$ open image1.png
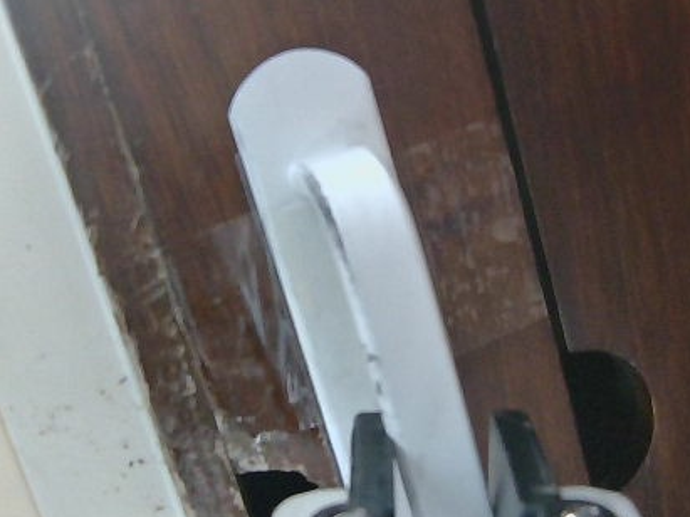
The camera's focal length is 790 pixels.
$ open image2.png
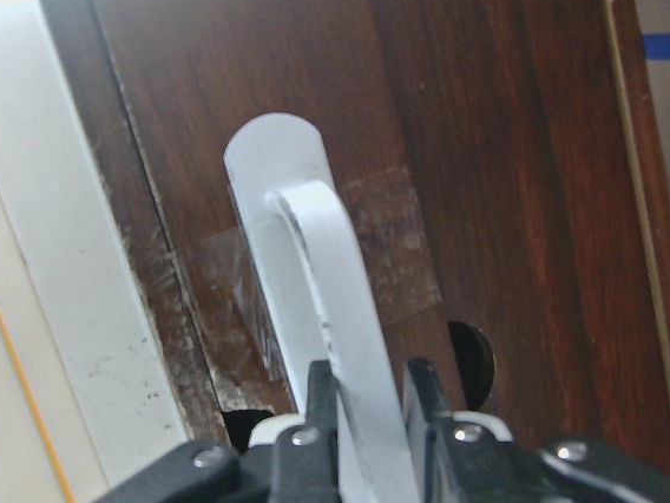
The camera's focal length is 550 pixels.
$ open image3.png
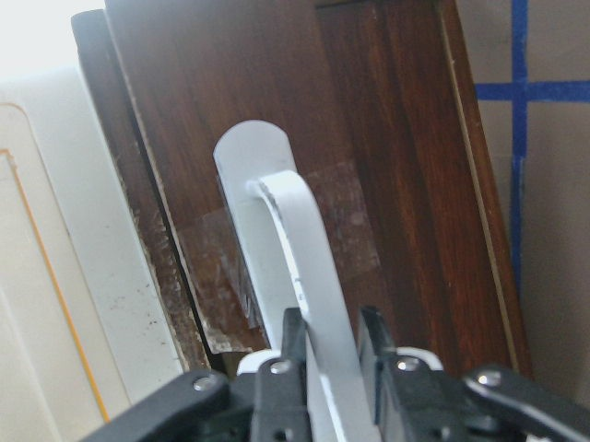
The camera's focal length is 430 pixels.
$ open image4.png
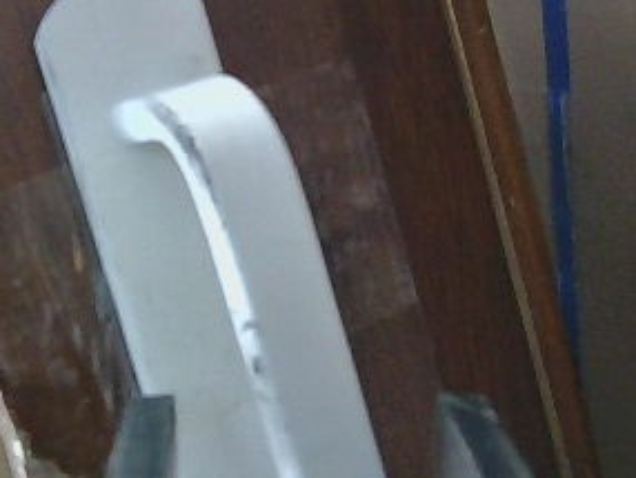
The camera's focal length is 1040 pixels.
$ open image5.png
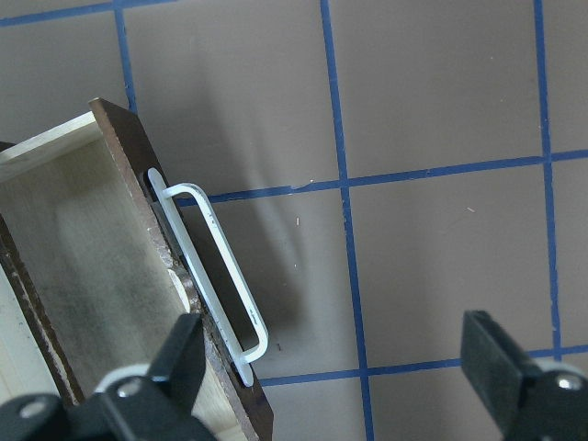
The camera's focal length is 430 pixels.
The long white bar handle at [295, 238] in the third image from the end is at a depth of 13.6cm.
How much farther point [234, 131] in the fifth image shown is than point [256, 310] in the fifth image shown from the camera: 13.1cm.
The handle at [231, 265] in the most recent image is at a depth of 36.1cm.
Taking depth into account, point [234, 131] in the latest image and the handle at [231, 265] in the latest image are 19.8cm apart.
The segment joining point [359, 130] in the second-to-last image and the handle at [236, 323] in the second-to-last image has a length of 5.8cm.
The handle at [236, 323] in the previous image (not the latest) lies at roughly 14.2cm from the camera.
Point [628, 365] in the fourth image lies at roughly 32.4cm from the camera.
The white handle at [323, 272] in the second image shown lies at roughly 14.2cm from the camera.
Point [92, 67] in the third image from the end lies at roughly 19.0cm from the camera.
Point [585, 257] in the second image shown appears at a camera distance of 21.5cm.
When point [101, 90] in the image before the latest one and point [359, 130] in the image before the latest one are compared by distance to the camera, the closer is point [101, 90] in the image before the latest one.
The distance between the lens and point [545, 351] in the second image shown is 21.4cm.
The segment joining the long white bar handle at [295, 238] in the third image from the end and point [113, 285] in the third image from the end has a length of 11.1cm.
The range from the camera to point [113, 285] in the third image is 20.2cm.
